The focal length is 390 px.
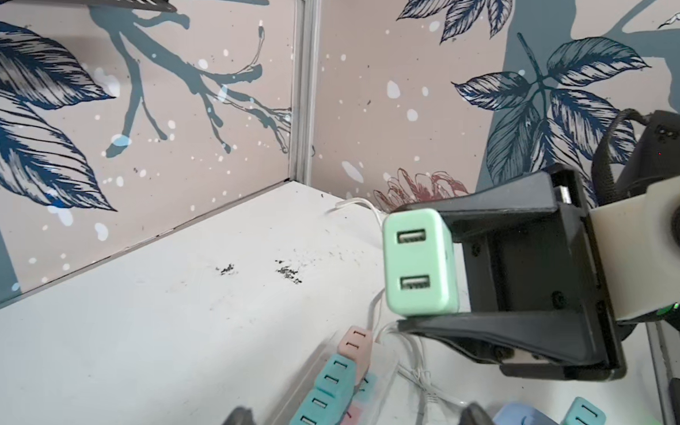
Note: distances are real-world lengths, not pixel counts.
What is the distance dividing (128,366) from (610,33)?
0.75 meters

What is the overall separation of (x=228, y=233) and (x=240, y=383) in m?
0.31

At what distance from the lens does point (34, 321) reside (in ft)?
1.54

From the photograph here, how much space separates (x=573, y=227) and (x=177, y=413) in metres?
0.38

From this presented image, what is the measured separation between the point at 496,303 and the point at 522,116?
531 mm

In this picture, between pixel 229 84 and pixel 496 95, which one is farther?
pixel 229 84

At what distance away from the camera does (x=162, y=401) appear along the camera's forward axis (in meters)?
0.40

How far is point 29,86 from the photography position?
1.598ft

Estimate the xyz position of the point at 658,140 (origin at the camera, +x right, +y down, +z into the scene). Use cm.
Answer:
(18.6, -4.0, 21.8)

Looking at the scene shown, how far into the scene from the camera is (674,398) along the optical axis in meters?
0.44

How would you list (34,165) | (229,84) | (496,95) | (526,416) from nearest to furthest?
(526,416) < (34,165) < (496,95) < (229,84)

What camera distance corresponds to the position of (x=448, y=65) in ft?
2.26

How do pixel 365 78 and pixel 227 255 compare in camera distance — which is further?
pixel 365 78

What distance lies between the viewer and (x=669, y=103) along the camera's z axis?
0.54 m

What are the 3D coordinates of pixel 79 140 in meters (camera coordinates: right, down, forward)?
(-0.362, -0.094, 0.553)

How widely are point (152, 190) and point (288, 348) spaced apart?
1.227 ft

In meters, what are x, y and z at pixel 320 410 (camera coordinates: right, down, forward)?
(-0.015, 0.146, 0.313)

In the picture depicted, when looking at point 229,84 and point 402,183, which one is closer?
point 229,84

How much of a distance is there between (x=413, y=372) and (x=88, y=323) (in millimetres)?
385

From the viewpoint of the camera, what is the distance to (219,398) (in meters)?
0.41

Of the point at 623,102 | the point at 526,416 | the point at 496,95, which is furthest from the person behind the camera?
the point at 496,95

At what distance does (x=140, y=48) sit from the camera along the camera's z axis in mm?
585

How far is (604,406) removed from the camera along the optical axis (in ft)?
1.42
